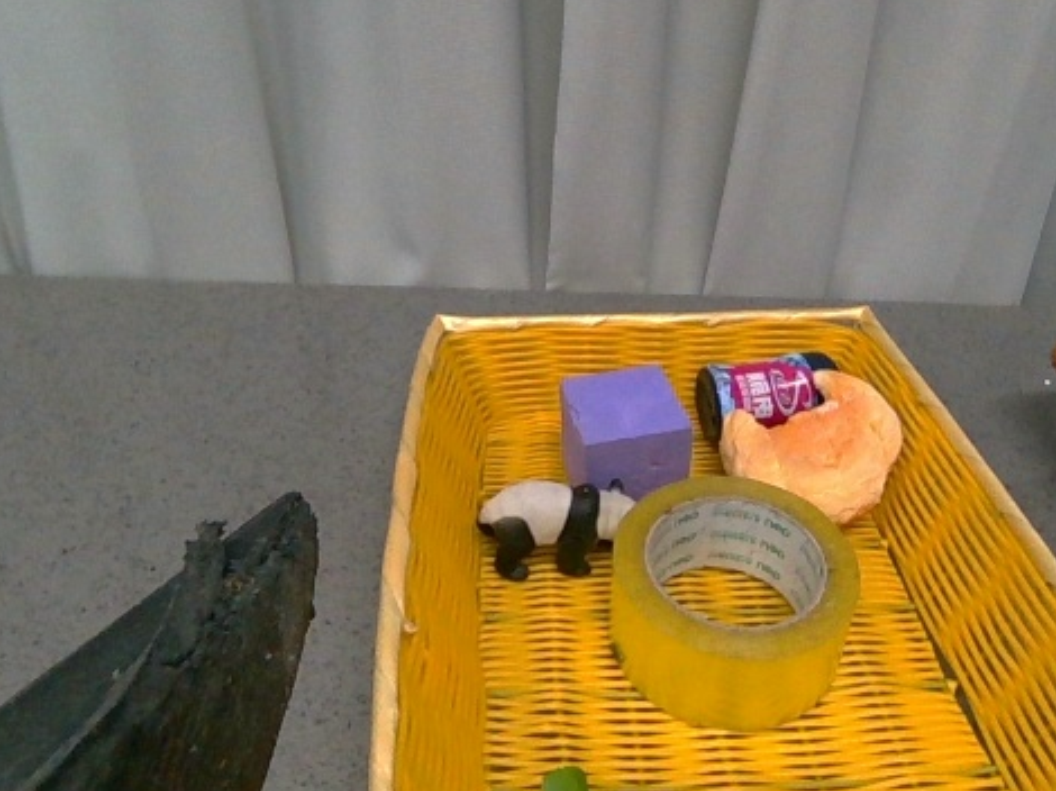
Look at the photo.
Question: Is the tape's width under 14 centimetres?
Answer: Yes

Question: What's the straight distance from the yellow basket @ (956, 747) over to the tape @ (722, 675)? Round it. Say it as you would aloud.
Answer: Eleven centimetres

